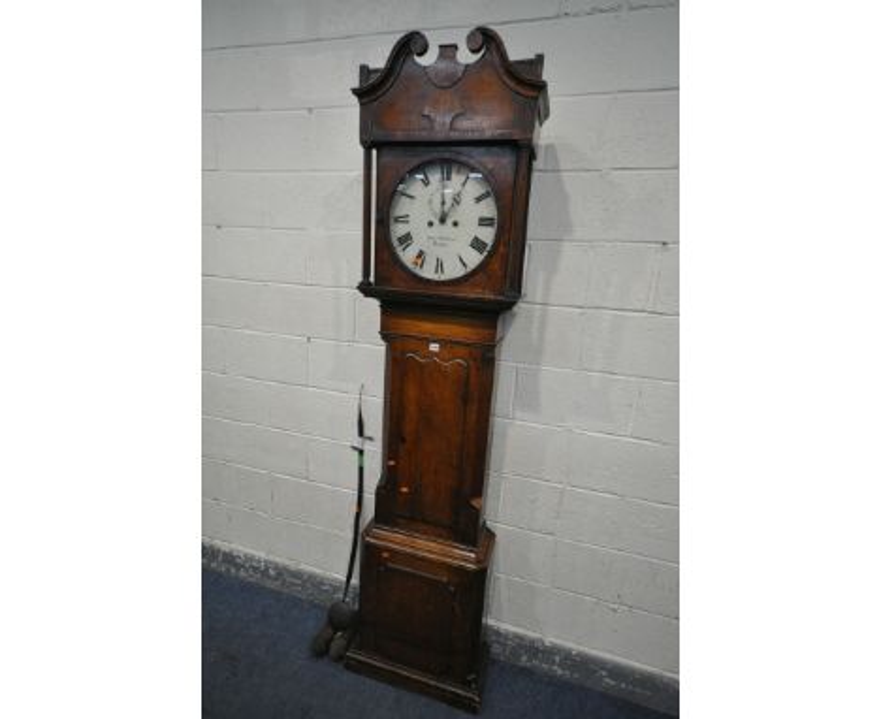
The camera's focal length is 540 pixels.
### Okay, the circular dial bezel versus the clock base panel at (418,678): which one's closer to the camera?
the circular dial bezel

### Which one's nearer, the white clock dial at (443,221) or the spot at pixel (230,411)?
the white clock dial at (443,221)

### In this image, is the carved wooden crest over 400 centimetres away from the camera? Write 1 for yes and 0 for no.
0

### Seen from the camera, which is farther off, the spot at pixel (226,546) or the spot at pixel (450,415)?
the spot at pixel (226,546)

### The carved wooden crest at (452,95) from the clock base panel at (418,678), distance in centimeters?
195 centimetres

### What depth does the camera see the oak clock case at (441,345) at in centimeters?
169 centimetres

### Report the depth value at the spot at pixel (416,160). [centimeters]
156 centimetres

